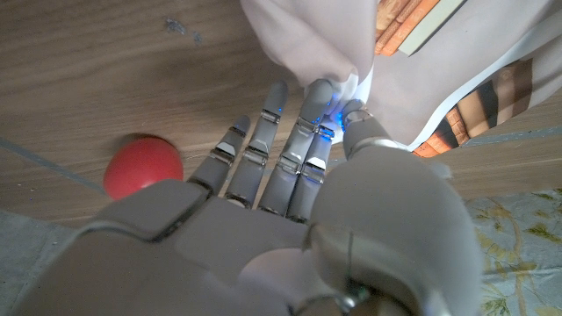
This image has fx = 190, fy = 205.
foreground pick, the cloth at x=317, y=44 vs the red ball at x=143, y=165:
the cloth
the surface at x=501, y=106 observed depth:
19 centimetres
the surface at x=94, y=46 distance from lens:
15 centimetres
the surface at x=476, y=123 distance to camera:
20 centimetres
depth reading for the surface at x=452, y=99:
19 centimetres
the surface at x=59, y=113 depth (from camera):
19 centimetres
